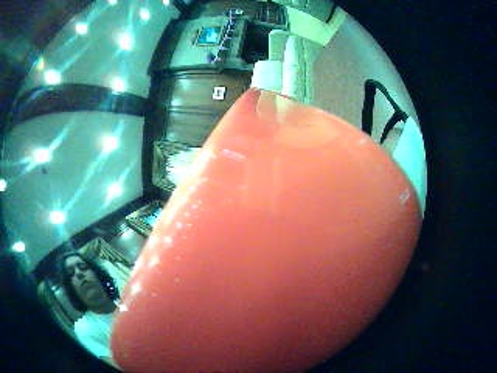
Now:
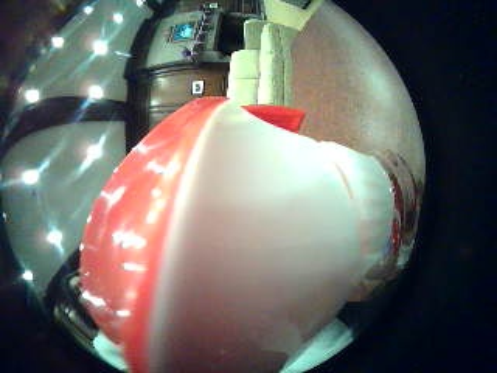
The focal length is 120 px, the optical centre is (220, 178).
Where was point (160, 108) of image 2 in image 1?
[181, 108]
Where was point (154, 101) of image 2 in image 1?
[175, 102]
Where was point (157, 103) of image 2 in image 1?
[178, 103]
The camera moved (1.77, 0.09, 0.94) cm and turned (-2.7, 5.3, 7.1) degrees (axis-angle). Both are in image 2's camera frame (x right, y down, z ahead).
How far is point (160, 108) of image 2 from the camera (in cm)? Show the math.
Same point in image 1: (181, 108)
Lens distortion: too large to triangulate
Estimated depth ≈ 301.8 cm
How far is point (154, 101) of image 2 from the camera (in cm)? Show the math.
Same point in image 1: (175, 102)
Lens distortion: too large to triangulate
Estimated depth ≈ 295.4 cm
